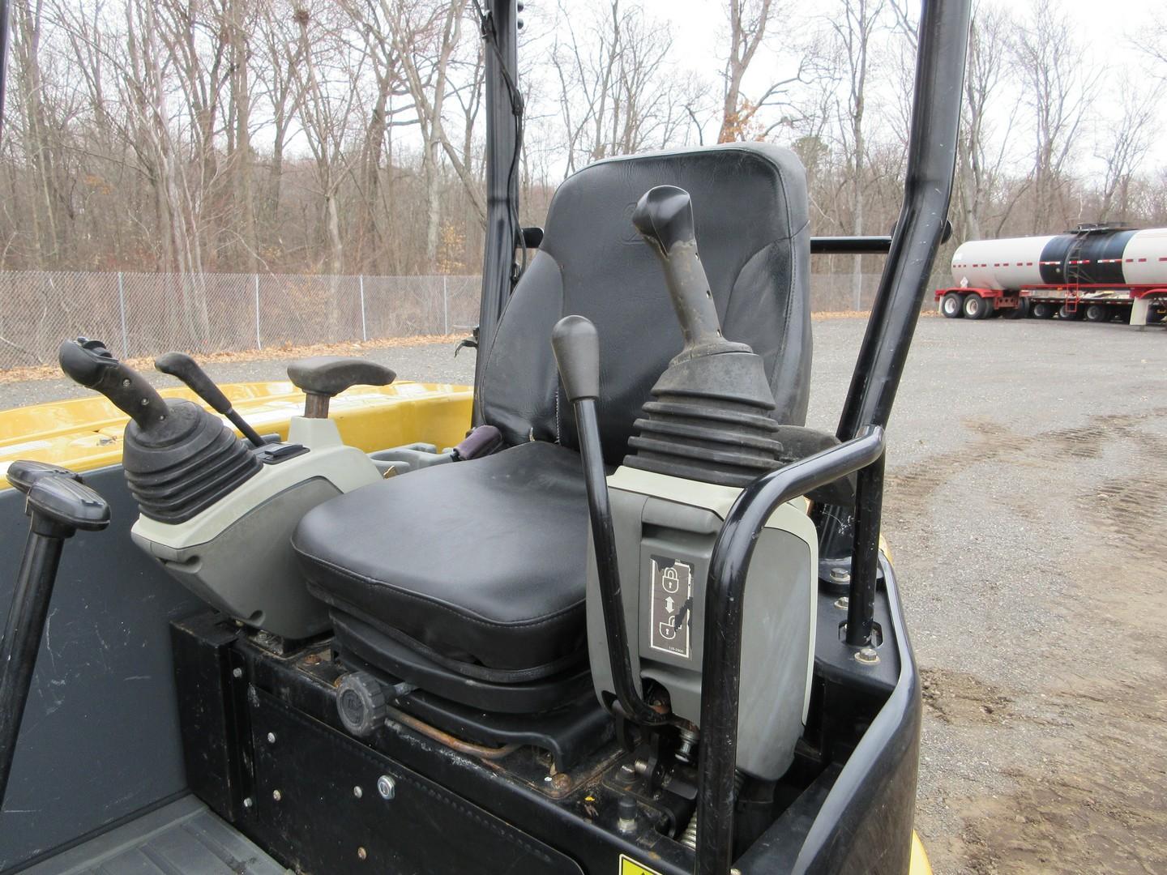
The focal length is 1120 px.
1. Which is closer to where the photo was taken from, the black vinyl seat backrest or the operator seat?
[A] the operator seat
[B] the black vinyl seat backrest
A
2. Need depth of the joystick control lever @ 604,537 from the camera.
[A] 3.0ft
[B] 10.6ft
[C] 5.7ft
A
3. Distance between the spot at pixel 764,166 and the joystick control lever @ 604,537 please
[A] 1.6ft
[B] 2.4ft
B
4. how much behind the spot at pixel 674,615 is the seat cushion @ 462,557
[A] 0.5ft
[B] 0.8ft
B
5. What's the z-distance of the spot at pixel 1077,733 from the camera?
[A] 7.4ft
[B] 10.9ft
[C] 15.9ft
A
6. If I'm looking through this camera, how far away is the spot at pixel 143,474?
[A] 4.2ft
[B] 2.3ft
A
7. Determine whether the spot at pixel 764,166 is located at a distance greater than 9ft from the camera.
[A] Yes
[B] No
B
